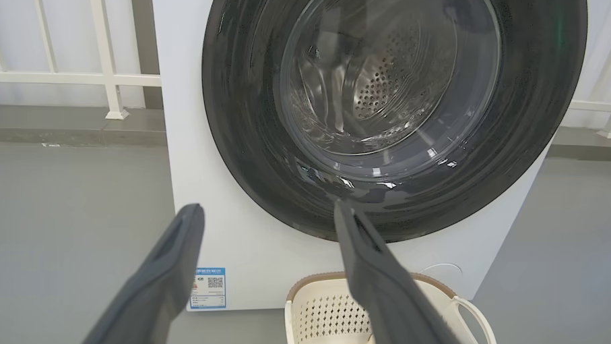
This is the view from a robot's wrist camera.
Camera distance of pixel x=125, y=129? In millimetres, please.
1055 mm

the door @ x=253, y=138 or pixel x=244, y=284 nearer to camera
the door @ x=253, y=138

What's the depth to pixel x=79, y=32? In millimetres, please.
1008 mm

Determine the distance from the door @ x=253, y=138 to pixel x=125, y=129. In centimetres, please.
83.4 cm

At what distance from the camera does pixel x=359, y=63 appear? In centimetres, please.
46.2 cm

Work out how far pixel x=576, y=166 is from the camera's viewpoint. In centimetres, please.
137.3 cm

